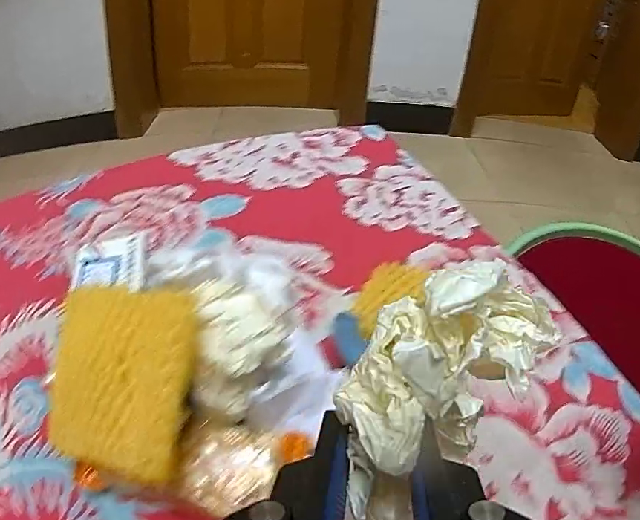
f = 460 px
What's the distance from my viewpoint to point (477, 512)? (in m) Leave out the unit. 0.07
Say the depth of point (55, 114). (in m) Leave out the unit. 1.60
What's the depth of point (361, 268) in this frame? (in m) Leave out the unit. 0.30
Find the depth of point (451, 281). (in m) Leave out the unit. 0.12
Which is the more distant of point (554, 82) and point (228, 21)? point (554, 82)
What's the depth of point (393, 74) in this frame? (in m) Leave out the unit. 1.61
